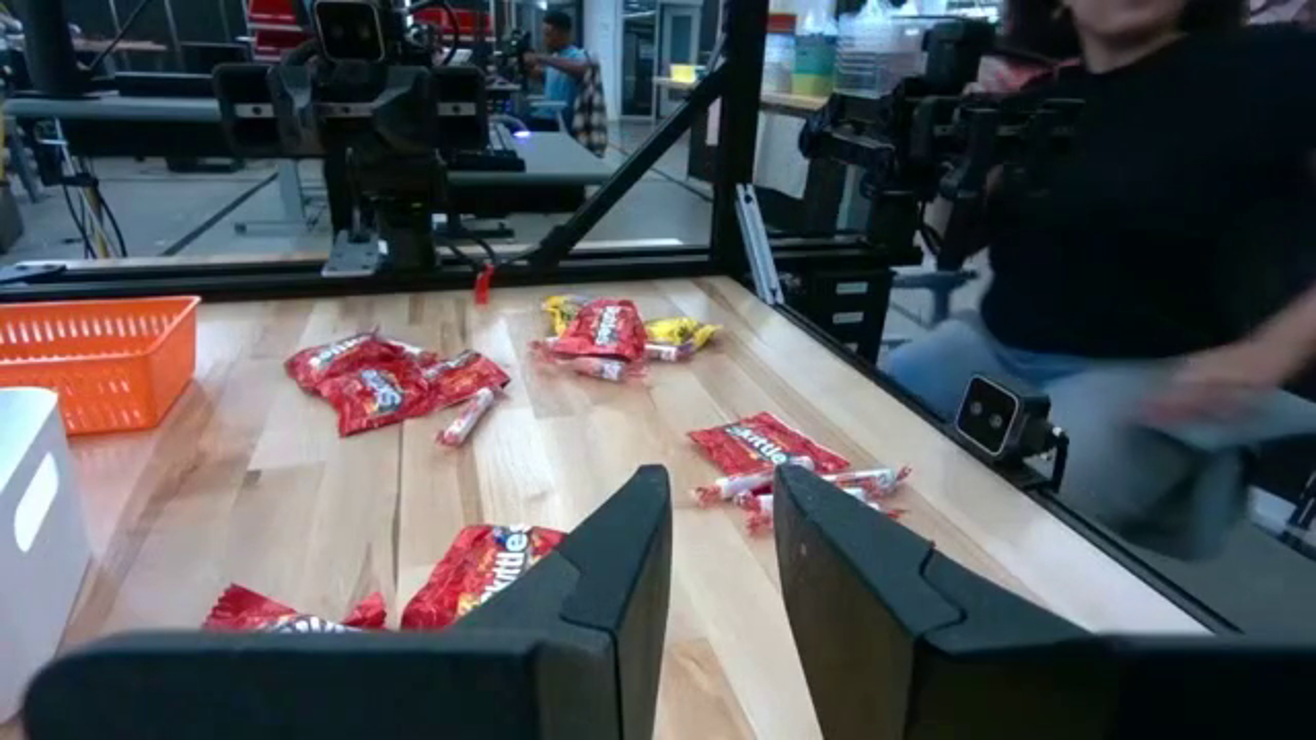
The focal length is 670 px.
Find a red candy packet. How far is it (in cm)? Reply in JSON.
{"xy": [496, 553], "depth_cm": 32.4}
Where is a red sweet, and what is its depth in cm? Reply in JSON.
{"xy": [377, 397], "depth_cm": 45.7}
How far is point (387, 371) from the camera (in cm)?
49.6
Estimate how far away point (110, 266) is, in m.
0.675
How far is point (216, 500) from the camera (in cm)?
36.6
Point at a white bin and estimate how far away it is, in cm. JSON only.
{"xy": [44, 533], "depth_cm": 26.8}
